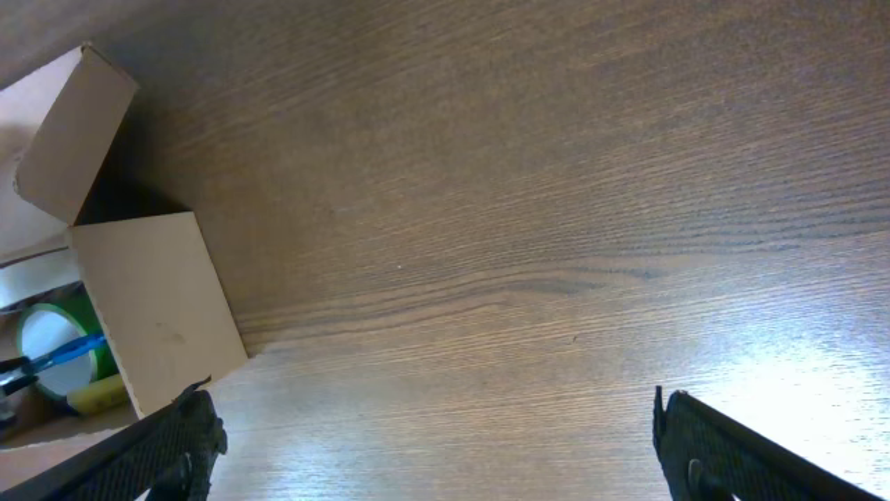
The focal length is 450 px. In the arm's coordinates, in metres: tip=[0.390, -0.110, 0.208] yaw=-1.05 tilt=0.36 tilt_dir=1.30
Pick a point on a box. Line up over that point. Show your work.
Box: pixel (143, 266)
Going straight down, the gripper lands at: (525, 246)
Offset right in the image ~ -0.258 m
Offset up in the image ~ -0.018 m
Image right, in the arm's axes = (cos(yaw), sin(yaw)) = (cos(-1.05), sin(-1.05)) = (0.498, -0.867)
Image up, in the arm's axes = (-sin(yaw), cos(yaw)) = (0.867, 0.498)
Move = offset right * image right + offset up * image up = -0.258 * (0.498, -0.867) + (-0.018) * (0.867, 0.498) = (-0.144, 0.215) m
New position = tip + move = (0.390, -0.110) + (-0.144, 0.215) = (0.246, 0.105) m
Distance to move = sqrt((-0.144)**2 + 0.215**2) = 0.259 m
Lined up already (within 0.02 m)? 0.259 >= 0.02, so no
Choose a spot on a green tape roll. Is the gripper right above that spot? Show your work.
Green tape roll: pixel (60, 320)
Going straight down, the gripper lands at: (525, 246)
Offset right in the image ~ -0.365 m
Offset up in the image ~ -0.072 m
Image right, in the arm's axes = (cos(yaw), sin(yaw)) = (cos(-1.05), sin(-1.05)) = (0.498, -0.867)
Image up, in the arm's axes = (-sin(yaw), cos(yaw)) = (0.867, 0.498)
Move = offset right * image right + offset up * image up = -0.365 * (0.498, -0.867) + (-0.072) * (0.867, 0.498) = (-0.244, 0.281) m
New position = tip + move = (0.390, -0.110) + (-0.244, 0.281) = (0.146, 0.171) m
Distance to move = sqrt((-0.244)**2 + 0.281**2) = 0.372 m
Lined up (within 0.02 m)? 0.372 >= 0.02, so no
